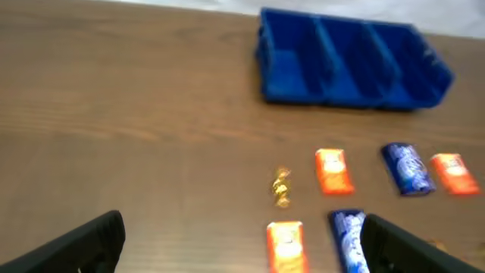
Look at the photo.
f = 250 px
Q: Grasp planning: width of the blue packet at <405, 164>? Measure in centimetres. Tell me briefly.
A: Width-wise, the blue packet at <405, 164> comes in at 4.3 centimetres.
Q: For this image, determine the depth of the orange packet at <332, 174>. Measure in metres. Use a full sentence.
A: The distance from the camera to the orange packet at <332, 174> is 0.335 metres.
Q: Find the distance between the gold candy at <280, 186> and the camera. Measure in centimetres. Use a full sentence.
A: Relative to the camera, the gold candy at <280, 186> sits at a depth of 31.8 centimetres.
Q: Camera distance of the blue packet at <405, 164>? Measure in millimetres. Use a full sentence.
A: Measured from the camera, the blue packet at <405, 164> is 339 millimetres away.
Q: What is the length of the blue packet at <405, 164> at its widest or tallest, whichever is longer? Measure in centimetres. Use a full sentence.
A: Measured along its longest side, the blue packet at <405, 164> is about 7.6 centimetres.
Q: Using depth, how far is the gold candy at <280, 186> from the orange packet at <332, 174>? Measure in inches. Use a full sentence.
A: As the crow flies, the gold candy at <280, 186> to the orange packet at <332, 174> is 3.0 inches.
